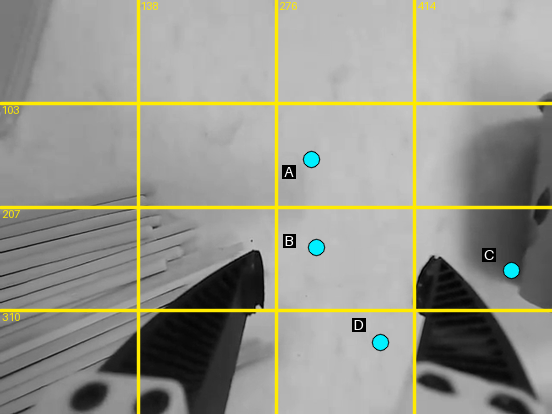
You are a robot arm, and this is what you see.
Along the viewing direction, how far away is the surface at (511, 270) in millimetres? 195 millimeters
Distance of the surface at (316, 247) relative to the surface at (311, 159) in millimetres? 43 millimeters
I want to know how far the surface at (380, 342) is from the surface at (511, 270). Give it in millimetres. 75 millimeters
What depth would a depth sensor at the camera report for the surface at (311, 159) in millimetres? 193 millimeters
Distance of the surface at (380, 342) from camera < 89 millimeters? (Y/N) N
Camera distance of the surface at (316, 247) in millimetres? 191 millimeters
